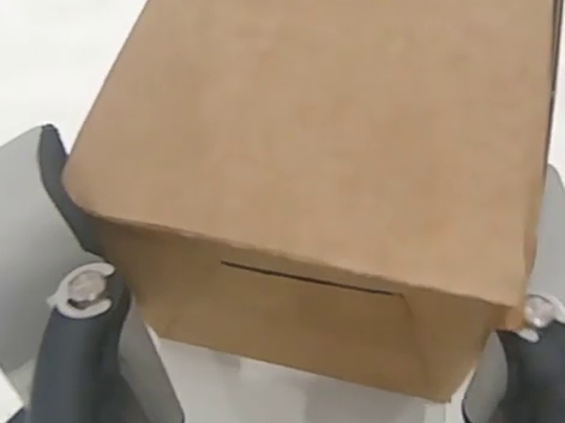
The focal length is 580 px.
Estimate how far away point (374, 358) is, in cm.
12.1
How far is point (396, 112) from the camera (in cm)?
10.3
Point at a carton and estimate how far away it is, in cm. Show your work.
Location: (334, 104)
Edges: (107, 78), (542, 192)
Span in pixels = √((542 - 107)² + (192 - 78)²) = 450 px
Physical span ≈ 8.1 cm
Distance from the camera = focal length · physical span / span in pixels = 580 · 8.1 / 450 = 10.4 cm
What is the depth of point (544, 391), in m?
0.078
